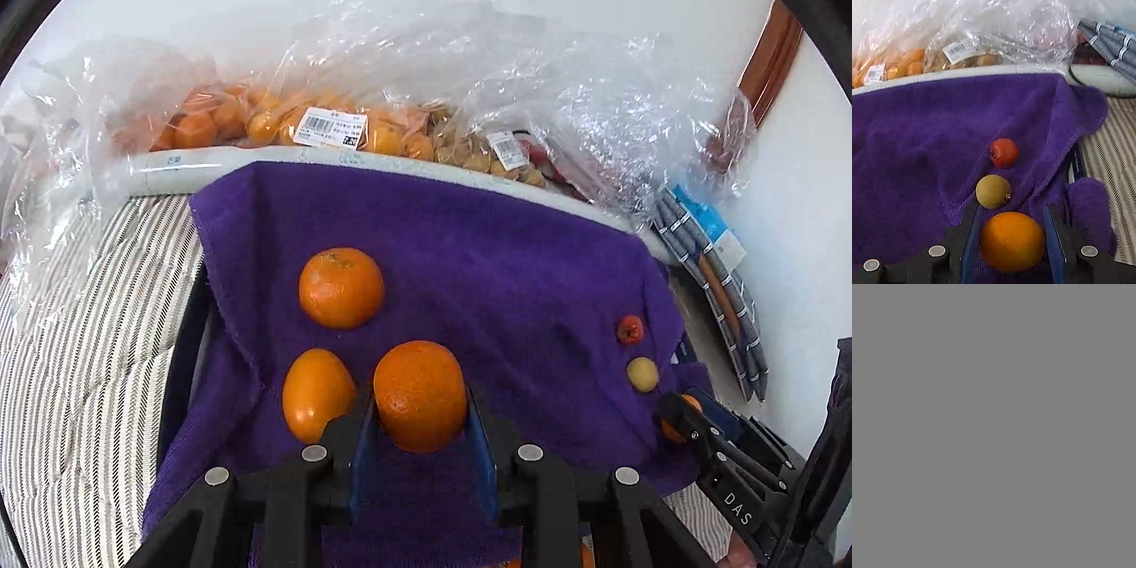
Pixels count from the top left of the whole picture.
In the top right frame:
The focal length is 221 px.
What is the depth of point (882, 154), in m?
0.20
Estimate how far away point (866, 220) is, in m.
0.15
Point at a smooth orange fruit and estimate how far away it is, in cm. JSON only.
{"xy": [1012, 241], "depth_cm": 10.2}
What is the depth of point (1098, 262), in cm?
6.9
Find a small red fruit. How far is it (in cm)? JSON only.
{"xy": [1004, 153], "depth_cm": 16.8}
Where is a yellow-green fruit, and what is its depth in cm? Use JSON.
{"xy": [993, 191], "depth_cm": 14.5}
